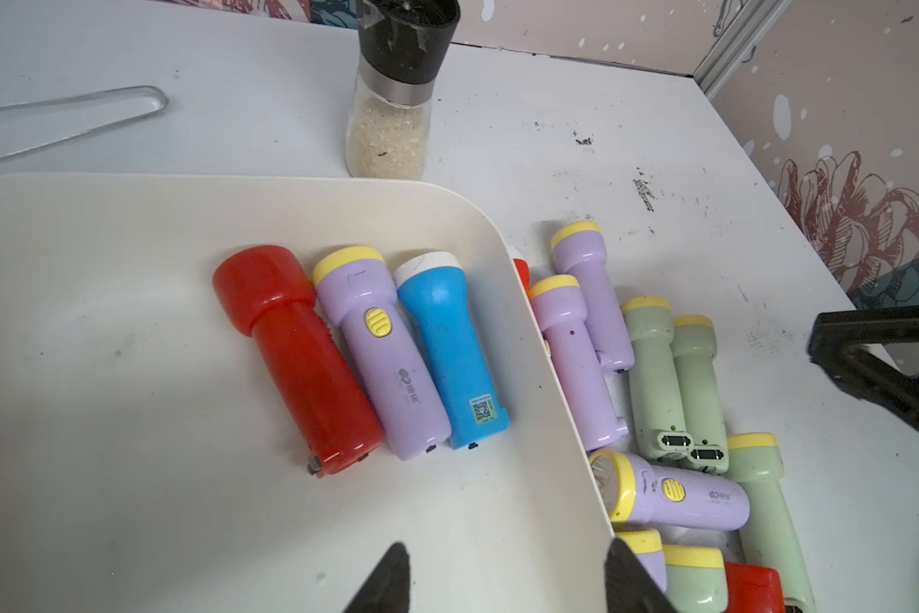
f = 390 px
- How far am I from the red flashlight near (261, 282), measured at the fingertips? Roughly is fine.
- Roughly 189 mm.
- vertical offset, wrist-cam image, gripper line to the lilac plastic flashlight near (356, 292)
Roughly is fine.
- Up 8 mm.
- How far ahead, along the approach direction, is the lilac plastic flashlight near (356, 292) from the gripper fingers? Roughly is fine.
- Roughly 149 mm.
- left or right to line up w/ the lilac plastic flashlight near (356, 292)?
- Left.
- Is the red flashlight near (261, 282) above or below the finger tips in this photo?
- Above.
